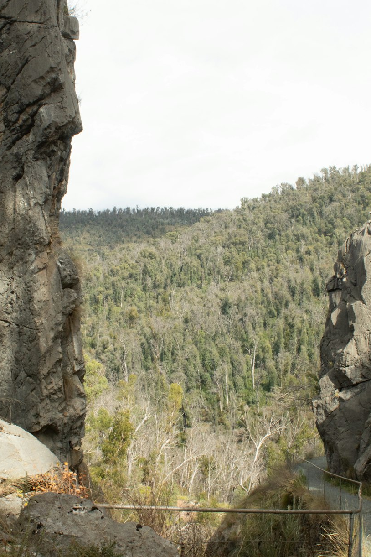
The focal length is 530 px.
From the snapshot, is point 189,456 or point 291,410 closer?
point 189,456

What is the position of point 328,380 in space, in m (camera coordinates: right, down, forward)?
(4.99, 3.55, 18.48)

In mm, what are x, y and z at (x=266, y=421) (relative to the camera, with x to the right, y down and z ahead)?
(6927, 12177, 45281)

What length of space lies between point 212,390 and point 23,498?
6838 cm

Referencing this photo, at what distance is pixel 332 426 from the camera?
17.5m

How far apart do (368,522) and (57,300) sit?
6.86 metres

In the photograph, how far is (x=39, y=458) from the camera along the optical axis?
273 inches

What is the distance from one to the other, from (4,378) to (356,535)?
223 inches

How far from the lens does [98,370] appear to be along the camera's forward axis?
112 feet

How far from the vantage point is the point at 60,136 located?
9572 mm

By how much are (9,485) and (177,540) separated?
226cm

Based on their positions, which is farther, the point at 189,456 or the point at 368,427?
the point at 189,456

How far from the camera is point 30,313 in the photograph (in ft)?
29.1

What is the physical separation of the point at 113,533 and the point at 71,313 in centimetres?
634

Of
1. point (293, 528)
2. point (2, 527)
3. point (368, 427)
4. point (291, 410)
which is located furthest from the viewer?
point (291, 410)

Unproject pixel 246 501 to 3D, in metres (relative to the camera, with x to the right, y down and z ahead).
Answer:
(1.31, 4.80, 11.51)

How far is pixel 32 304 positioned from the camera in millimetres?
8882

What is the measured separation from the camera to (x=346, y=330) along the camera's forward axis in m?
19.0

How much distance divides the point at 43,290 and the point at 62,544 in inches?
217

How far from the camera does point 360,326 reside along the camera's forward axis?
58.2ft

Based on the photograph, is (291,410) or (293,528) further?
(291,410)

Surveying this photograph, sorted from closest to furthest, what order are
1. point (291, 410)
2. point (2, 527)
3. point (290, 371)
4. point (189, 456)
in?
point (2, 527) < point (189, 456) < point (291, 410) < point (290, 371)

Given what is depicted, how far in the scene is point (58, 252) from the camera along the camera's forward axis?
965 cm
